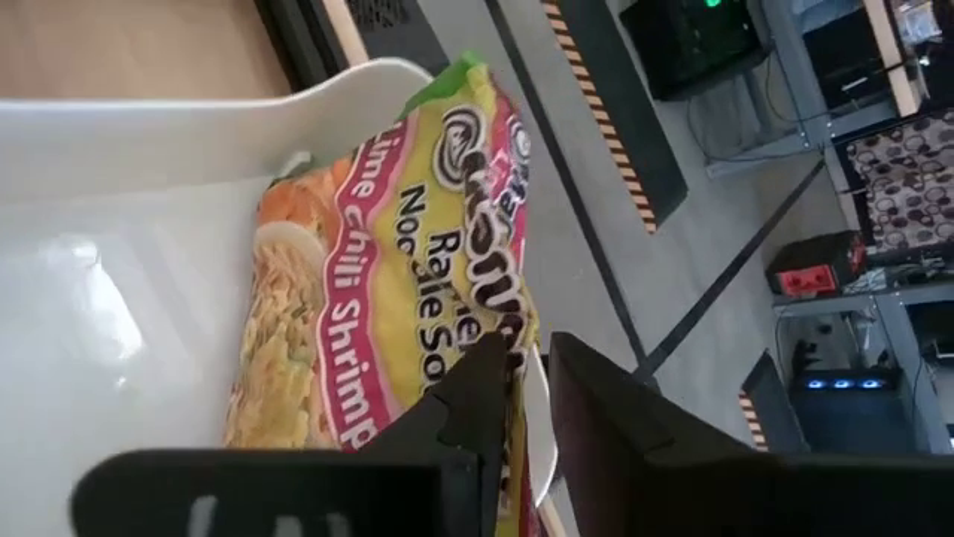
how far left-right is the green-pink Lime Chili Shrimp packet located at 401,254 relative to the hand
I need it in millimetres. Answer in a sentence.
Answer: The sideways correction needed to align the end effector with the green-pink Lime Chili Shrimp packet located at 401,254 is 32 millimetres left.
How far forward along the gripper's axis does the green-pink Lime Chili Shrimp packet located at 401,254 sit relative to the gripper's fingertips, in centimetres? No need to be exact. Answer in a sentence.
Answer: In the gripper's forward direction, the gap from the tips to the green-pink Lime Chili Shrimp packet located at 401,254 measures 2 centimetres.
